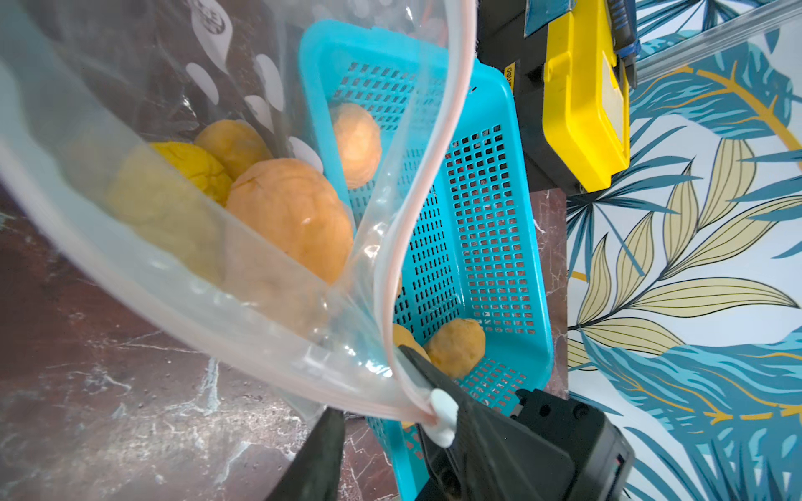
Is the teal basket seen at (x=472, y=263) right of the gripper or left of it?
The teal basket is positioned to the gripper's right.
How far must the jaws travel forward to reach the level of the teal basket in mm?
Counting only the direction the gripper points, the teal basket is ahead of the jaw tips by 280 mm.
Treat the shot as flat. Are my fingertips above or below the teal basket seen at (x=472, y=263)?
The fingertips appear below the teal basket seen at (x=472, y=263) in the shot.
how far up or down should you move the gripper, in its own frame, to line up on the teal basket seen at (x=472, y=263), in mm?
The up/down offset of the teal basket seen at (x=472, y=263) from the tool axis, in gripper coordinates, is 107 mm down.
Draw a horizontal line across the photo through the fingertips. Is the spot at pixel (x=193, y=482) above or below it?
In the photo, the spot at pixel (x=193, y=482) is below the fingertips.
